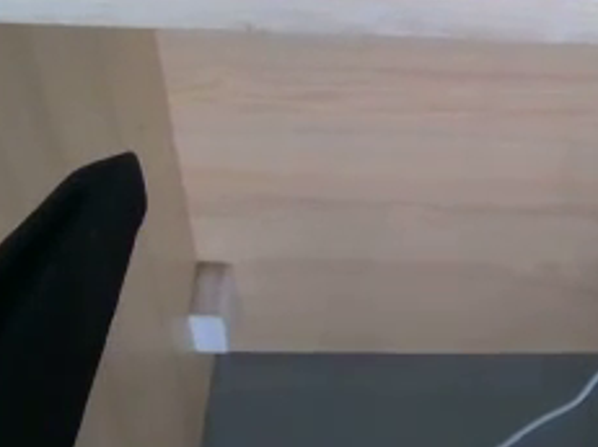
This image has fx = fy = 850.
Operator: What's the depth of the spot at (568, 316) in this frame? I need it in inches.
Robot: 46.6 inches
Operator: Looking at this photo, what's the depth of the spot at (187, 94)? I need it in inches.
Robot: 35.9 inches
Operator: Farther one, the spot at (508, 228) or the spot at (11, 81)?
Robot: the spot at (508, 228)
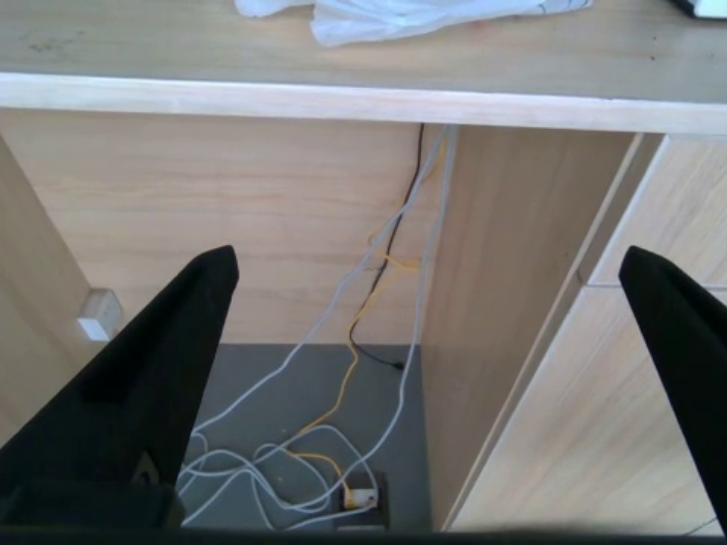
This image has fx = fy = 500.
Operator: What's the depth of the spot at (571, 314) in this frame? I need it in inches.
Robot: 15.3 inches
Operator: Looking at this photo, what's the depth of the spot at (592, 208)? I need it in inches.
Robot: 13.2 inches
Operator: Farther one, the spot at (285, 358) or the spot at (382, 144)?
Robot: the spot at (285, 358)
